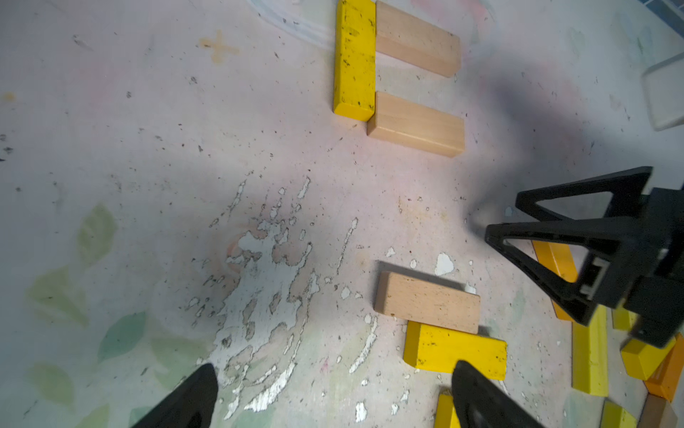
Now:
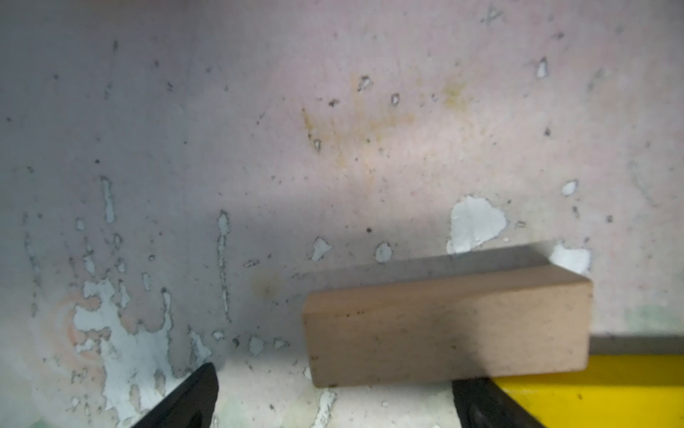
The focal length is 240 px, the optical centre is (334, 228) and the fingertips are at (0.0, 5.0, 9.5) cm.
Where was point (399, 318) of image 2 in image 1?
[425, 288]
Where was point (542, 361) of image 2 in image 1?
[466, 325]
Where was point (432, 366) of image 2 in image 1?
[431, 316]
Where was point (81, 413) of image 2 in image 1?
[192, 313]
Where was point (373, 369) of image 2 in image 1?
[411, 310]
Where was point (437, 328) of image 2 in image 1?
[436, 297]
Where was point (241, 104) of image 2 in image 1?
[379, 183]
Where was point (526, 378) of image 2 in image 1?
[461, 333]
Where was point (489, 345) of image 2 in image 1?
[451, 312]
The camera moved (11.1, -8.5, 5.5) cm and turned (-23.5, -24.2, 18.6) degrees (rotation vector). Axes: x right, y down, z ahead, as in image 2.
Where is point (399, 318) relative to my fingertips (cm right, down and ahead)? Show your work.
Match in image 1: (425, 288)
Lens distortion: small
Corrected for the turn = (425, 288) rotated by (23.5, 24.2, -18.6) degrees = (578, 127)
Disparity in y = 127 - 318 = -191 px
Pixels from centre = 127 - 228 = -101 px
Depth = (focal length × move down - pixels from centre × move ahead) / disparity = (240 × (-8.5) - (-101) × 5.5) / (-191) = (-2040 - (-555.5)) / (-191) = -1484.5 / (-191) = 7.8 cm
Right of the camera ≈ 2.1 cm
Down from the camera ≈ 2.7 cm
Offset = (right, down, depth) - fingertips = (2.1, 2.7, 7.8) - (0.0, 5.0, 9.5) = (2.1, -2.3, -1.7) cm
Between the fingers? no
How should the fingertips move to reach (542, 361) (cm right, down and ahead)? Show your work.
Match in image 1: (466, 325)
Lens distortion: small
Corrected for the turn = (466, 325) rotated by (23.5, 24.2, -18.6) degrees = (658, 155)
Disparity in y = 155 - 361 = -206 px
Pixels from centre = 155 - 228 = -73 px
Depth = (focal length × move down - pixels from centre × move ahead) / disparity = (240 × (-8.5) - (-73) × 5.5) / (-206) = (-2040 - (-401.5)) / (-206) = -1638.5 / (-206) = 8.0 cm
Right of the camera ≈ 7.0 cm
Down from the camera ≈ 4.1 cm
Offset = (right, down, depth) - fingertips = (7.0, 4.1, 8.0) - (0.0, 5.0, 9.5) = (7.0, -0.9, -1.5) cm
Between the fingers? no
